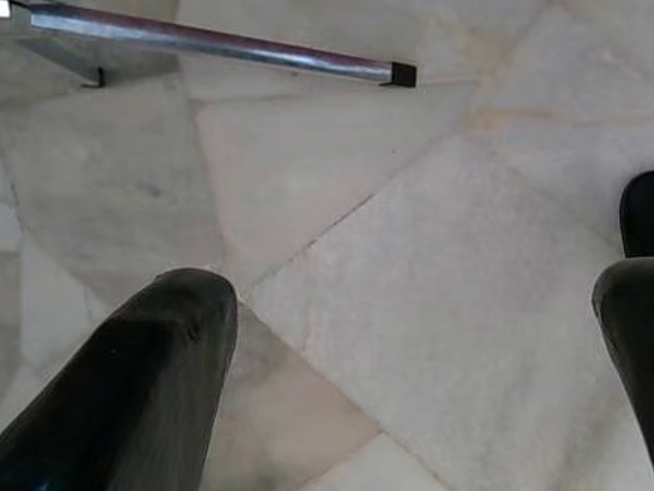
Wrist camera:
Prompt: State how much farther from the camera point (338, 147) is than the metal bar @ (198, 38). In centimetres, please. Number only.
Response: 17.3

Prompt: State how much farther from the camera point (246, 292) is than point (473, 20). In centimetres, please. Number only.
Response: 13.0

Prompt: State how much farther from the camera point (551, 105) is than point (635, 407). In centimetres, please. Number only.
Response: 50.0

